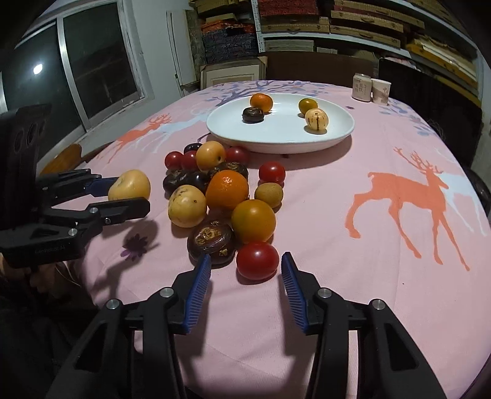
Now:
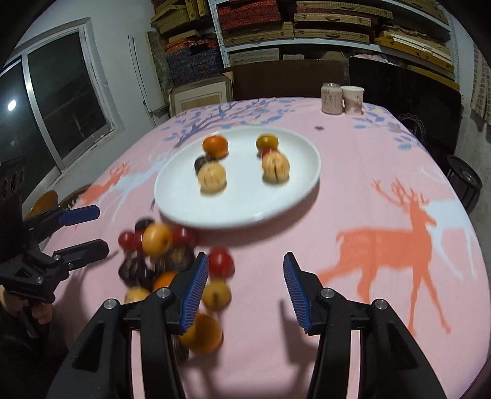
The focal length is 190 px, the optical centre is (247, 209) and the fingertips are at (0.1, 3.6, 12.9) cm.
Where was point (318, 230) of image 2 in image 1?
[352, 168]
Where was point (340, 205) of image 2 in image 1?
[369, 157]
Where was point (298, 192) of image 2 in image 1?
[335, 138]
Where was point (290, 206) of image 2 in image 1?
[329, 144]
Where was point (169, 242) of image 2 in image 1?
[223, 157]
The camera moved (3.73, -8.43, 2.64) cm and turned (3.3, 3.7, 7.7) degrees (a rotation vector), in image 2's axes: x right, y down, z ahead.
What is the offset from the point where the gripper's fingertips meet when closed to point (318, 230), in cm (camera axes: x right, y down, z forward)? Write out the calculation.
Match in image 1: (352, 168)
Lens distortion: too large to triangulate
Depth ≈ 20.8 cm
Right of the camera ≈ 8.3 cm
Down from the camera ≈ 2.4 cm
From the fingertips = (right, down, depth) - fingertips = (8.3, 2.4, 20.8) - (0.1, 3.6, 12.9) = (8.2, -1.2, 7.9) cm
Between the fingers? no
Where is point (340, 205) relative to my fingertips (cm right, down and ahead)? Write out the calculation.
Match in image 1: (369, 157)
Lens distortion: too large to triangulate
Depth ≈ 22.7 cm
Right of the camera ≈ 12.2 cm
Down from the camera ≈ -0.5 cm
From the fingertips = (right, down, depth) - fingertips = (12.2, -0.5, 22.7) - (0.1, 3.6, 12.9) = (12.1, -4.1, 9.8) cm
Between the fingers? no
